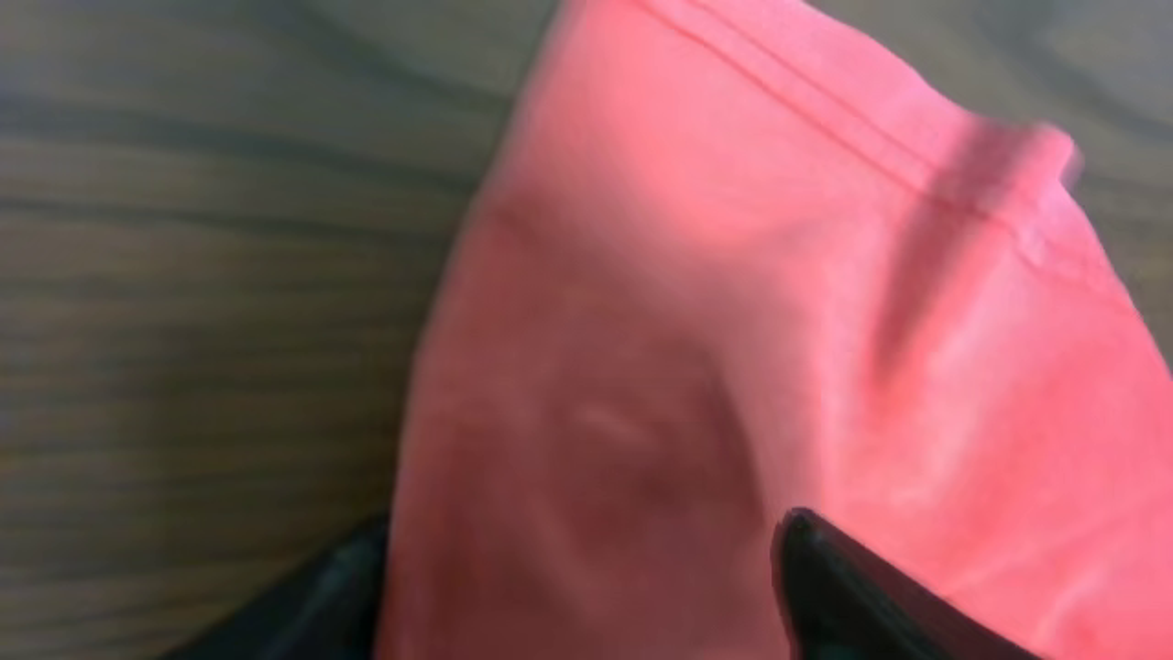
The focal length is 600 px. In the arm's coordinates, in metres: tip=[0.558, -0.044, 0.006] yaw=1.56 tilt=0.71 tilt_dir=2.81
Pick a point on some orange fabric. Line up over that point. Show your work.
Orange fabric: pixel (783, 310)
Going straight down, the gripper lands at: (566, 530)
Error right in the picture ≈ 0.048 m
Error up in the picture ≈ 0.045 m
Picture right, in the arm's axes = (cos(yaw), sin(yaw)) = (cos(1.56), sin(1.56)) = (0.011, 1.000)
Picture up, in the arm's axes = (-sin(yaw), cos(yaw)) = (-1.000, 0.011)
Move = error right × picture right + error up × picture up = 0.048 × (0.011, 1.000) + 0.045 × (-1.000, 0.011) = (-0.044, 0.048) m
New position = tip + move = (0.558, -0.044) + (-0.044, 0.048) = (0.514, 0.004) m
Distance to move = √((-0.044)² + 0.048²) = 0.065 m
Lined up to begin with (within 0.02 m)? 0.065 ≥ 0.02, so no
